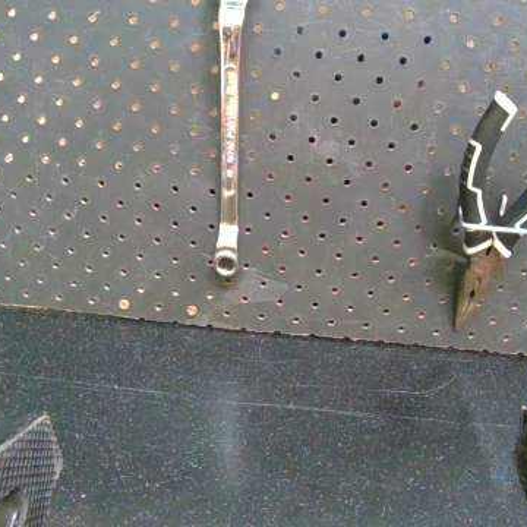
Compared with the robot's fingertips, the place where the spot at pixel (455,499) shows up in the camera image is lower.
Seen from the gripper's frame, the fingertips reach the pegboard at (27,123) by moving 185 mm to the left, 17 mm up and 247 mm forward.
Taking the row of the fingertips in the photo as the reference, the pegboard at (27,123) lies above it.
